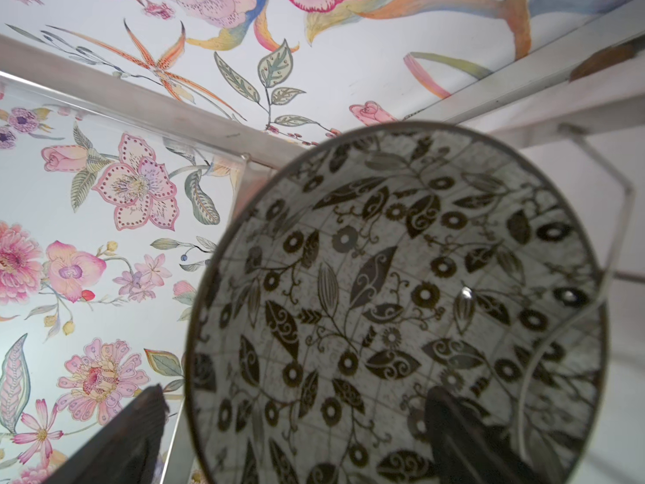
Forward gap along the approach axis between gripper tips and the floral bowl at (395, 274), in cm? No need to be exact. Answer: 4 cm.
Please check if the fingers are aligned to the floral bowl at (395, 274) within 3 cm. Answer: No.
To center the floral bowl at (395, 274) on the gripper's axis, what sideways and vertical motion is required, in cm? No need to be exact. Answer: Right by 4 cm and up by 2 cm.
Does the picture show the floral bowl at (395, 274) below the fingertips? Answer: No.
